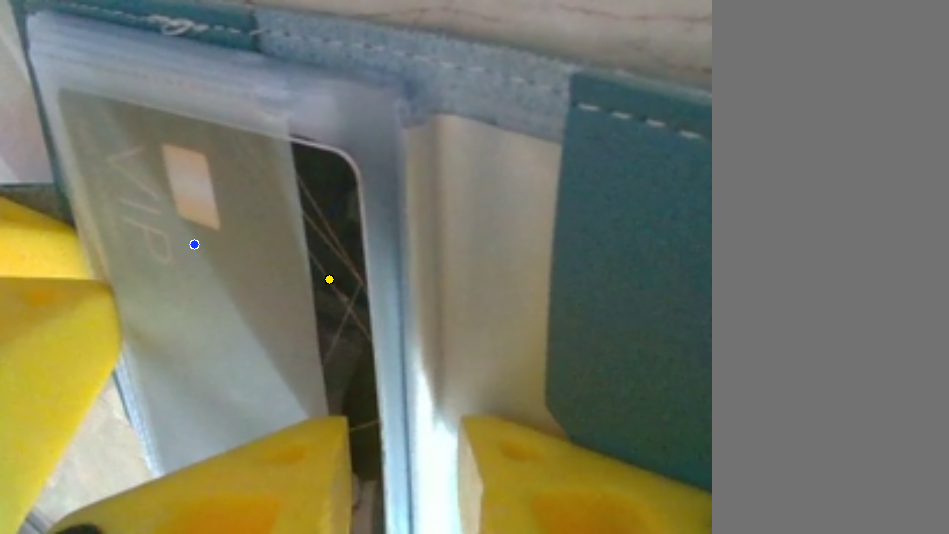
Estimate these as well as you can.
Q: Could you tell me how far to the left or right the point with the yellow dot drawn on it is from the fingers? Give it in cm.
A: The left/right displacement of the point with the yellow dot drawn on it relative to the tool tip is 0.9 cm to the left.
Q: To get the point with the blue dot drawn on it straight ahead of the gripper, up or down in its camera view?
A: To point right at the point with the blue dot drawn on it, the image-frame shift for the gripper is up.
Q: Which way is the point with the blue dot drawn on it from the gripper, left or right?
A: The point with the blue dot drawn on it is positioned to the gripper's left.
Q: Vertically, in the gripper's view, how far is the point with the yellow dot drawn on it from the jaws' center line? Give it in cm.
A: In the end effector frame, the vertical misalignment between the approach axis and the point with the yellow dot drawn on it is 2.6 cm up.
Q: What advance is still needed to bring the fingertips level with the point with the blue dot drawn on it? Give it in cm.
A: Looking down the gripper's axis, the fingertips are behind the point with the blue dot drawn on it by 1.5 cm.
